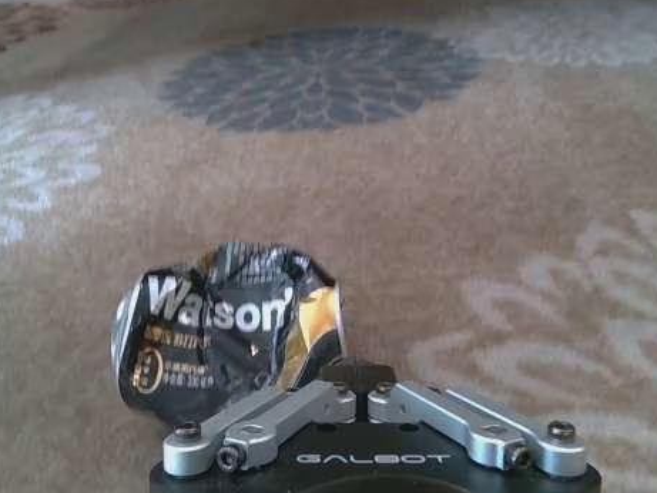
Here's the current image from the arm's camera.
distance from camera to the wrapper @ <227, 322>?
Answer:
233 mm
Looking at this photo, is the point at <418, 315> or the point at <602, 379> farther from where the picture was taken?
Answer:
the point at <418, 315>
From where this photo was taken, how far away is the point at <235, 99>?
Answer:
598 mm
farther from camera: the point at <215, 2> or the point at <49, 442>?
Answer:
the point at <215, 2>
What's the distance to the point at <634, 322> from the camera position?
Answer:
282 mm
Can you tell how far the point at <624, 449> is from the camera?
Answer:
225 mm
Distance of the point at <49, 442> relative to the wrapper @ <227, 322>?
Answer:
104 mm
